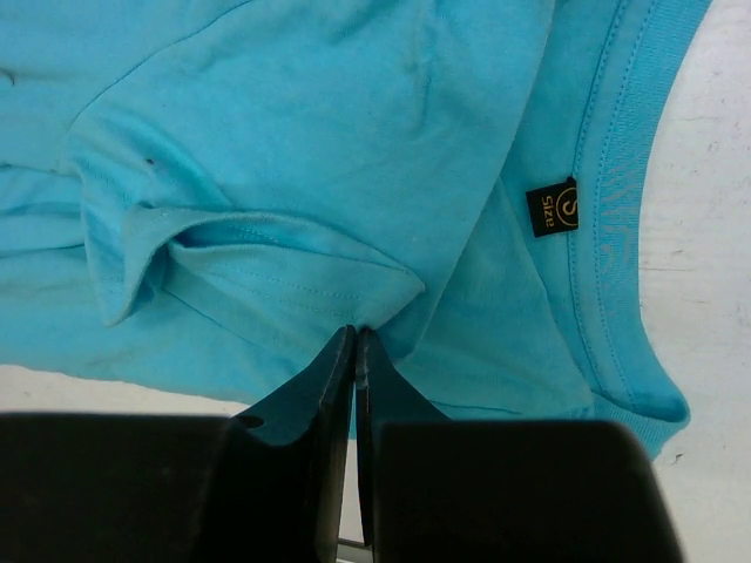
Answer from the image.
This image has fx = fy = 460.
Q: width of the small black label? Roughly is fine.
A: 16 millimetres
